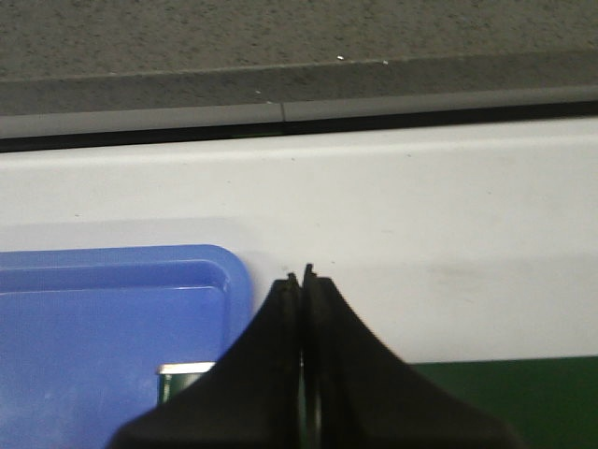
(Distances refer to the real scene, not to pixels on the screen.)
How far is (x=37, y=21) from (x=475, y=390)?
37.9 centimetres

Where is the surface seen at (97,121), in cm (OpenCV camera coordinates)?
(-16.4, -6.7, 37.5)

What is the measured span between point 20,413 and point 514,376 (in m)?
0.32

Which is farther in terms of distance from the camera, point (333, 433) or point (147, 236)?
point (147, 236)

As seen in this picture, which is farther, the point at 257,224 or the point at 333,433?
the point at 257,224

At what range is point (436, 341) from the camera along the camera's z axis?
1.027 ft

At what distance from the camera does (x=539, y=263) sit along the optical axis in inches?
13.03

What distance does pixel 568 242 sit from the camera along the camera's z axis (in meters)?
0.34

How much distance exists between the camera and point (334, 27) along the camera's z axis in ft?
1.04

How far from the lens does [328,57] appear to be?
12.09 inches

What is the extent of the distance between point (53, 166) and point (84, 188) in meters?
0.04

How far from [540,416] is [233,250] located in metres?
0.22

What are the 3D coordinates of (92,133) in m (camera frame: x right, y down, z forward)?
(-0.182, -0.062, 0.404)

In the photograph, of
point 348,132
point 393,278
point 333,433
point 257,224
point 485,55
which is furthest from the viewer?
point 348,132

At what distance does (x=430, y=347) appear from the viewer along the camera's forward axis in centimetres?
31.2

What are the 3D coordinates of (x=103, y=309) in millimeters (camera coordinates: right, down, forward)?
(-145, 78, 341)

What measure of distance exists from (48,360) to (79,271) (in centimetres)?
6.8

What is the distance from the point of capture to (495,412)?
0.787ft

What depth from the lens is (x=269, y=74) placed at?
313 mm

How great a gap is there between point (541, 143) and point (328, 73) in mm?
189

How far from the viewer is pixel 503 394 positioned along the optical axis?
243 mm

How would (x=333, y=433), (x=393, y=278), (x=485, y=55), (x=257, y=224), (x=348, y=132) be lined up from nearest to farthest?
(x=333, y=433) → (x=485, y=55) → (x=393, y=278) → (x=257, y=224) → (x=348, y=132)

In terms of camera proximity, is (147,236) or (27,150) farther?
(27,150)
